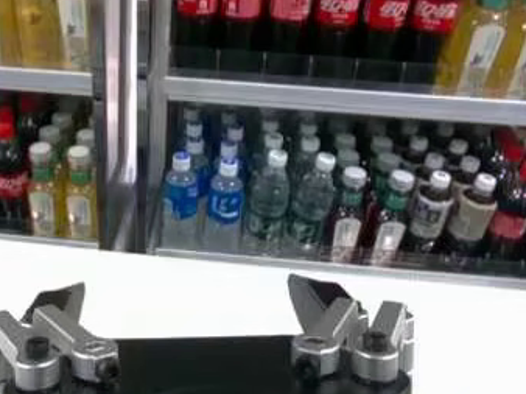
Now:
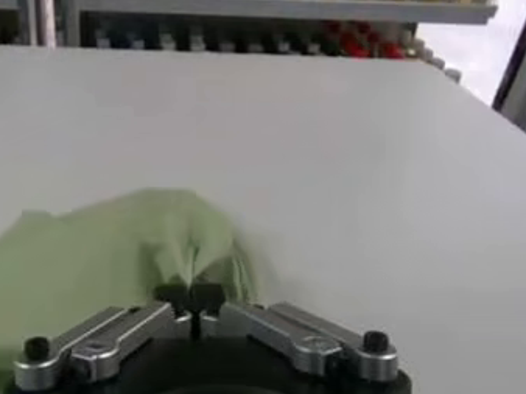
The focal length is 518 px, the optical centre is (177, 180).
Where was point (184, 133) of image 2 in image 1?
out of view
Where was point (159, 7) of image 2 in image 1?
[268, 101]
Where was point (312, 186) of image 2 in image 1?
out of view
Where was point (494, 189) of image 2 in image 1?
out of view
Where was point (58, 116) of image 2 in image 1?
out of view
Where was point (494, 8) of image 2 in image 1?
out of view
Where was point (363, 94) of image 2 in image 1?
out of view
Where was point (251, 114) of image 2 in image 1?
out of view
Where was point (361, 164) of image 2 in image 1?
out of view
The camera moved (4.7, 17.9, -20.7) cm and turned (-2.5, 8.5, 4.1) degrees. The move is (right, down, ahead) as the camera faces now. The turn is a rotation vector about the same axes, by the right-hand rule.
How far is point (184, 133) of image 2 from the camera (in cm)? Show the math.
In image 1: out of view, so can't triangulate
Depth ~ 39.9 cm
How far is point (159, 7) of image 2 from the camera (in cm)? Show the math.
In image 1: (268, 101)
Lens distortion: small
Corrected for the turn = (268, 101) rotated by (2.5, -8.5, -4.1) degrees = (184, 75)
Parallax in y = 75 - 7 = 68 px
Pixels from centre = 75 - 180 = -105 px
Depth = (focal length * move down - pixels from centre * move ahead) / parallax = (518 * 17.9 - (-105) * (-20.7)) / 68 = (9272.2 - 2173.5) / 68 = 7098.7 / 68 = 104.4 cm
